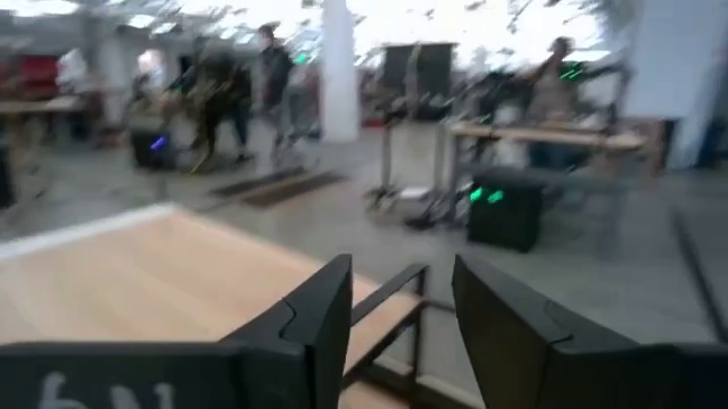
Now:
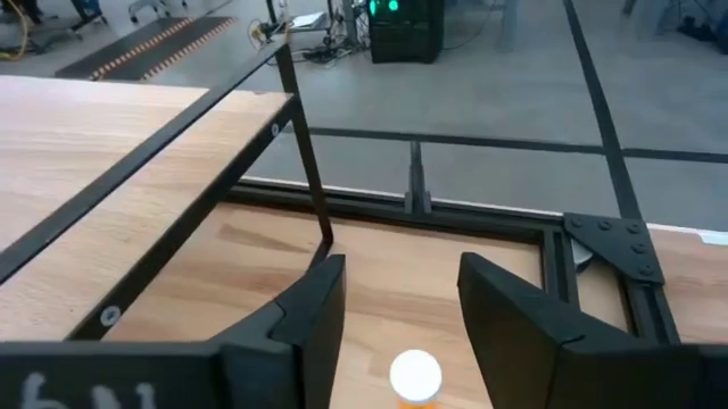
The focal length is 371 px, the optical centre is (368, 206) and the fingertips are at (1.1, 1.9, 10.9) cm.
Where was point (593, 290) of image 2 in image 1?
out of view
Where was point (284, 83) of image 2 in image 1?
[419, 288]
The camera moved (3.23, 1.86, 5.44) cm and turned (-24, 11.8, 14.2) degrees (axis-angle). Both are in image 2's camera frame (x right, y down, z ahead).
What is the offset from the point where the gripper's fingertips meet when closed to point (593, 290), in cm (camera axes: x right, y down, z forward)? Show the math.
In image 1: out of view, so can't triangulate
Depth by eye ≈ 27.3 cm
Right of the camera = (x - centre x) * depth / focal length = (593 - 368) * 27.3 / 371 = 16.6 cm
Down from the camera = (y - centre y) * depth / focal length = (290 - 206) * 27.3 / 371 = 6.2 cm
From the fingertips = (right, down, depth) - fingertips = (16.6, 6.2, 27.3) - (1.1, 1.9, 10.9) = (15.5, 4.3, 16.4) cm
Would closing now pinch that exact spot? no
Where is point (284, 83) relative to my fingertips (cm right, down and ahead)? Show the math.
In image 1: (419, 288)
Lens distortion: small
Without the rotation = (419, 288) rotated by (24, -11.8, -14.2) degrees = (341, 126)
Shift in x = 341 - 284 = 57 px
Pixels from centre = 341 - 368 = -27 px
Depth = (focal length * move right - pixels from centre * move ahead) / shift = (371 * 3.23 - (-27) * 5.44) / 57 = (1198.33 - (-146.88)) / 57 = 1345.21 / 57 = 23.6 cm
Right of the camera = (x - centre x) * depth / focal length = (284 - 368) * 23.6 / 371 = -5.3 cm
Down from the camera = (y - centre y) * depth / focal length = (83 - 206) * 23.6 / 371 = -7.8 cm
From the fingertips = (right, down, depth) - fingertips = (-5.3, -7.8, 23.6) - (1.1, 1.9, 10.9) = (-6.4, -9.7, 12.7) cm
Would closing now pinch that exact spot? no
